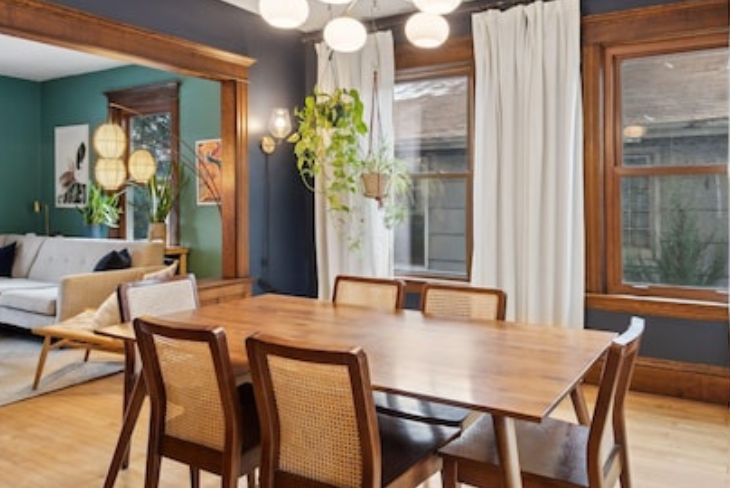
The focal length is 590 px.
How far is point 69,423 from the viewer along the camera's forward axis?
3510mm

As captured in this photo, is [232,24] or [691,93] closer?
[691,93]

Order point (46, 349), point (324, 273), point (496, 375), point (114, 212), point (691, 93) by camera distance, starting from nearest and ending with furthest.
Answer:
point (496, 375) → point (691, 93) → point (46, 349) → point (324, 273) → point (114, 212)

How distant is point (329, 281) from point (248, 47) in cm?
192

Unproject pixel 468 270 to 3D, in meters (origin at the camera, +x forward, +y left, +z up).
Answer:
(4.39, -0.79, -0.19)

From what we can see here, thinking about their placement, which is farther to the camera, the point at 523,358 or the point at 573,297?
the point at 573,297

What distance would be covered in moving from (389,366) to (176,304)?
4.74 ft

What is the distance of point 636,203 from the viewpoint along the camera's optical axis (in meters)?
3.69

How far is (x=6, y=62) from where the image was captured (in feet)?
21.6

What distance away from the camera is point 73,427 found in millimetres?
3453

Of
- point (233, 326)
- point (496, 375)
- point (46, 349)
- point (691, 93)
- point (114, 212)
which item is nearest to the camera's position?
point (496, 375)

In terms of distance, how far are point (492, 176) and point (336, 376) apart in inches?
105

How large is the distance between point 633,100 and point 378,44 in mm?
1916

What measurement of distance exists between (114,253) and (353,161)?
7.92ft

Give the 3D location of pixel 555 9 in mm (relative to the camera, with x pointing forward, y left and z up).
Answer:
(3667, -1243, 1523)

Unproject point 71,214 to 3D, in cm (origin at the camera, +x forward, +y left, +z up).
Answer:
(732, 342, 37)

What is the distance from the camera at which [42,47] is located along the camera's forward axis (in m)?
5.90

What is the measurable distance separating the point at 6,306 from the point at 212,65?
9.53 ft

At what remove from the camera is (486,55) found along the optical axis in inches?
156

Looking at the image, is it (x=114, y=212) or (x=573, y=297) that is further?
(x=114, y=212)

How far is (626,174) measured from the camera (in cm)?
370

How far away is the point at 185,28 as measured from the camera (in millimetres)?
4086

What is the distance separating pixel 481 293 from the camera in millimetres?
2636
